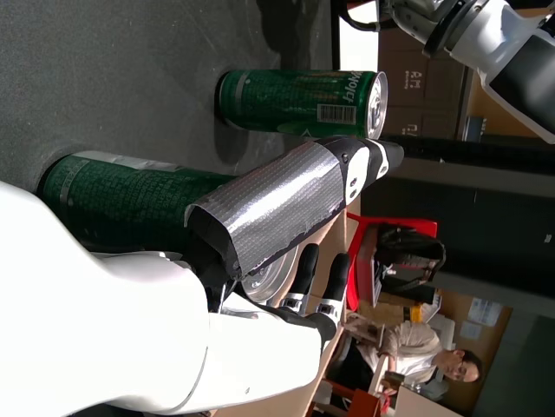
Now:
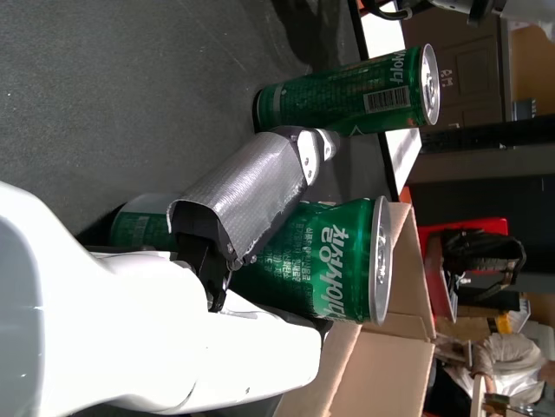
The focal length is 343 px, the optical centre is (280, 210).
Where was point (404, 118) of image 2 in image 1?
[348, 133]
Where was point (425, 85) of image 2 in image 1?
[372, 108]
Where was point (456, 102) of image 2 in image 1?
[419, 104]
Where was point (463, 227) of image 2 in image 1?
[399, 224]
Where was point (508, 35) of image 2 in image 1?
hidden
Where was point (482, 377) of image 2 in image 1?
[387, 357]
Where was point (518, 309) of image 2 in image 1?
[431, 303]
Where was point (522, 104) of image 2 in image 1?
[475, 120]
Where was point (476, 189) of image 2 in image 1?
[419, 190]
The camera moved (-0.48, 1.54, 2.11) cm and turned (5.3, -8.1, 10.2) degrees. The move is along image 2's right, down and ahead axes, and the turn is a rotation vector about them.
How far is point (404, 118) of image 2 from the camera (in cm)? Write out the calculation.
Same point in image 1: (348, 133)
Lens distortion: small
Corrected for the turn = (348, 133) rotated by (-5.3, 8.1, -10.2) degrees = (386, 148)
Parallax in y = 148 − 118 = 30 px
Pixels from centre = 148 − 210 = -62 px
Depth = (focal length × move down − pixels from centre × move ahead) ÷ parallax = (343 × 1.54 − (-62) × 2.11) ÷ 30 = (528.22 − (-130.82)) ÷ 30 = 659.04 ÷ 30 = 22.0 cm
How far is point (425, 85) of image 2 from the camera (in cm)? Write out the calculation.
Same point in image 1: (372, 108)
Lens distortion: small
Corrected for the turn = (372, 108) rotated by (-5.3, 8.1, -10.2) degrees = (405, 119)
Parallax in y = 119 − 85 = 34 px
Pixels from centre = 119 − 210 = -91 px
Depth = (focal length × move down − pixels from centre × move ahead) ÷ parallax = (343 × 1.54 − (-91) × 2.11) ÷ 34 = (528.22 − (-192.01)) ÷ 34 = 720.23 ÷ 34 = 21.2 cm
